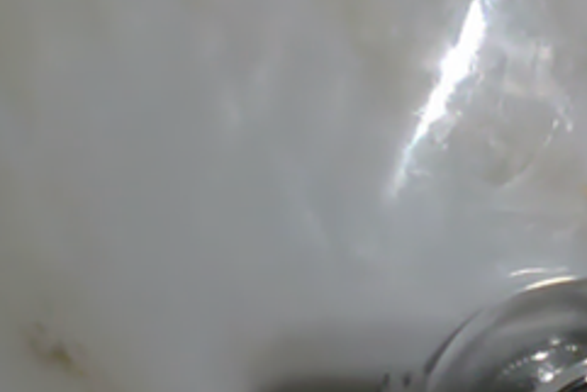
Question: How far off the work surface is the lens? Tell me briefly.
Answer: The camera is at 281 mm.

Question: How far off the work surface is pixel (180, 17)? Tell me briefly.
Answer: Its height is 0 mm.

